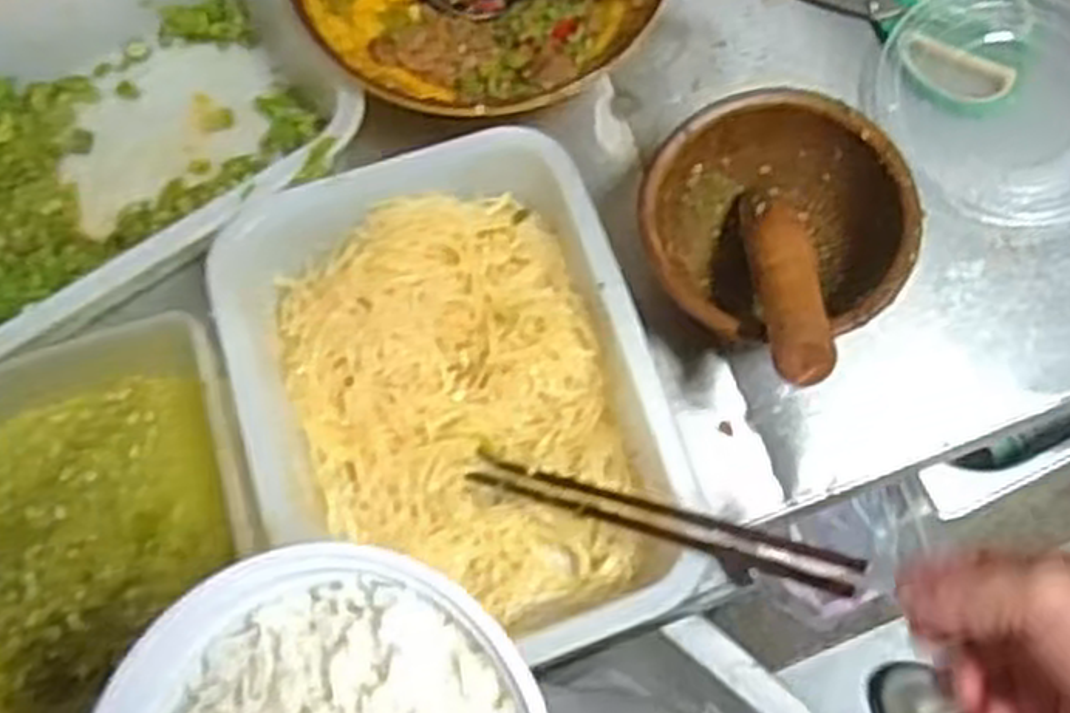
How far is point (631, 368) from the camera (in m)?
0.603
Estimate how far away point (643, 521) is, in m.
0.597
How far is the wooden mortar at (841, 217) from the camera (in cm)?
67.9
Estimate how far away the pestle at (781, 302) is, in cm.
61.8
